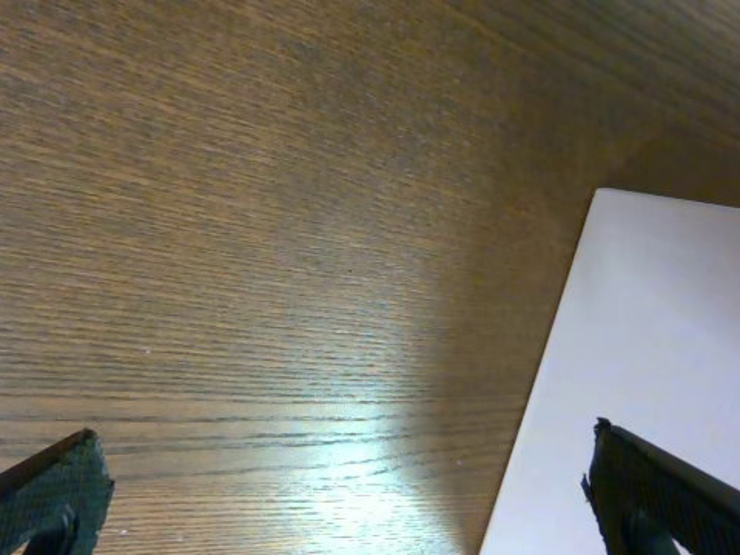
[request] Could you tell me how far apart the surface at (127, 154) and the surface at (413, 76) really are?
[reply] 90 millimeters
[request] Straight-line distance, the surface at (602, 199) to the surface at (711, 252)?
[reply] 48 millimeters
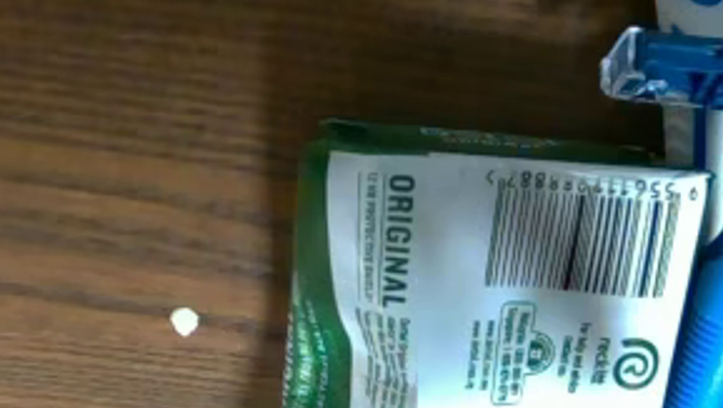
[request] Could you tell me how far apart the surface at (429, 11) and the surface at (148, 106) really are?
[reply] 48 millimeters
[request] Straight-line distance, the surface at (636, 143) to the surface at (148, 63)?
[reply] 82 millimeters
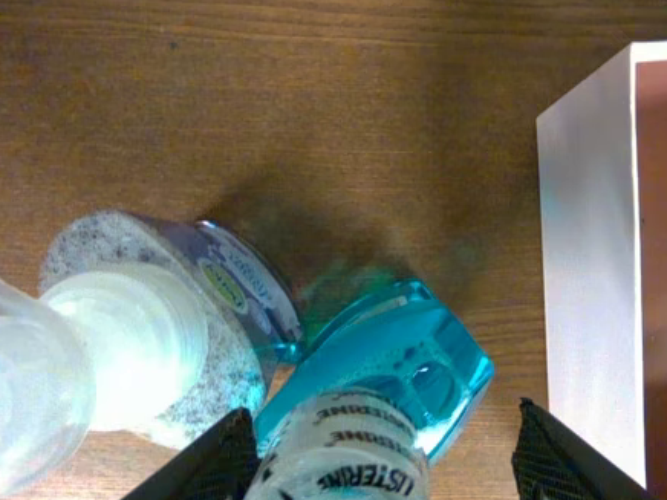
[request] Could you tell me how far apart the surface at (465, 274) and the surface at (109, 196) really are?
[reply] 181 millimeters
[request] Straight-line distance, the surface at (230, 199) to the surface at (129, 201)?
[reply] 50 millimeters
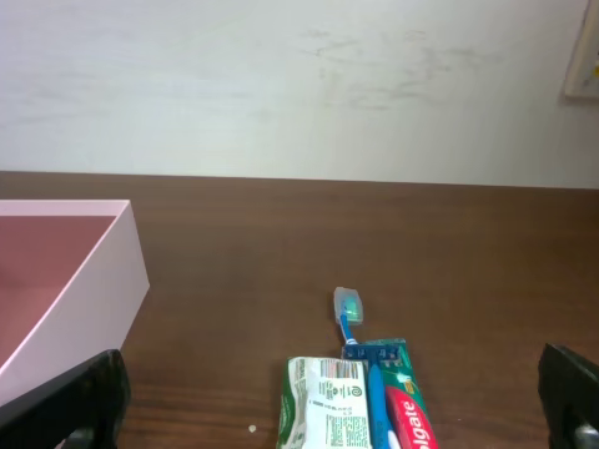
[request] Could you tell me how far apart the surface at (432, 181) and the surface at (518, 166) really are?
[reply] 130 millimeters
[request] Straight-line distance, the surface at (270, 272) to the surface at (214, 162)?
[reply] 271 millimeters
